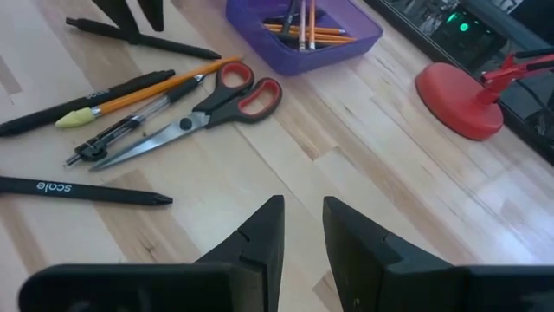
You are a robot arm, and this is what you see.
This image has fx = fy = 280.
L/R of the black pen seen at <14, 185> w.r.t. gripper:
left
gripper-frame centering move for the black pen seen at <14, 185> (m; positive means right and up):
(-0.18, -0.02)
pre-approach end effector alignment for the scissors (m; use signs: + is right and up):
(-0.07, 0.01)
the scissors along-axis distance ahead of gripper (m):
0.17
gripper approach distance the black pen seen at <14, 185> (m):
0.06
